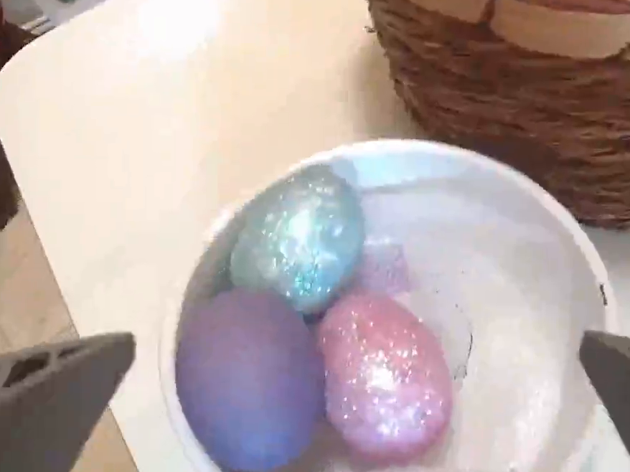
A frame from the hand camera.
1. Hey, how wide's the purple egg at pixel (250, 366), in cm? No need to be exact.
4
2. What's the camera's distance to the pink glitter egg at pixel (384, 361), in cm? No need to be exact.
20
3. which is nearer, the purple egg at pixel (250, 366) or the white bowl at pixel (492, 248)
purple egg
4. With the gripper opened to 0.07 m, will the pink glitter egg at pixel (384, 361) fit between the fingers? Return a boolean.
true
